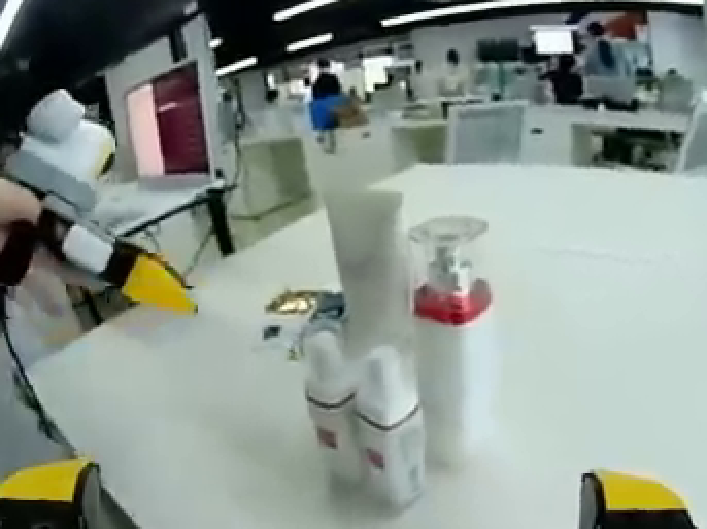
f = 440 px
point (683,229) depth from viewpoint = 22.6 inches
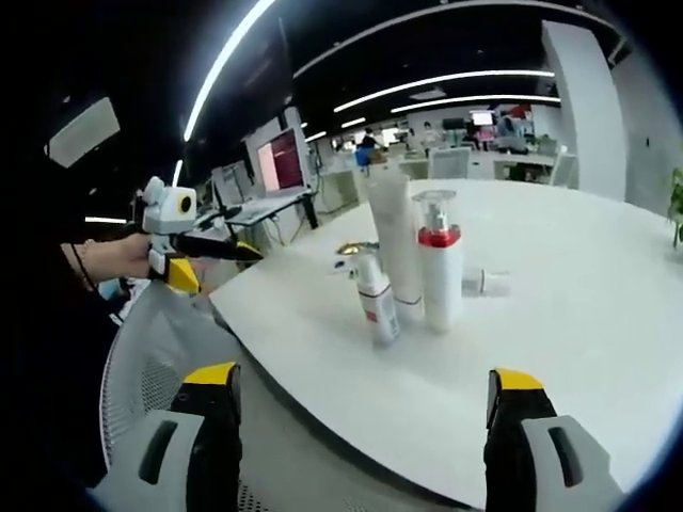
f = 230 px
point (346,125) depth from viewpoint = 198.4 inches
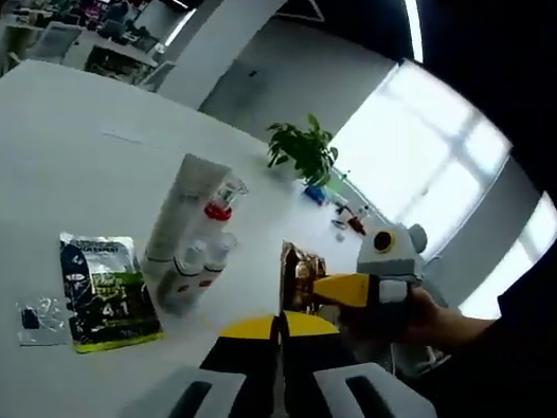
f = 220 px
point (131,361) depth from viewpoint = 6.3 inches
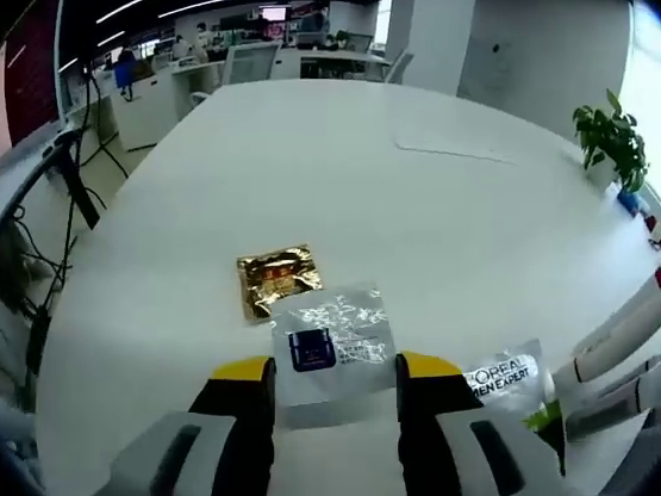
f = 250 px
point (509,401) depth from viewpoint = 4.9 inches
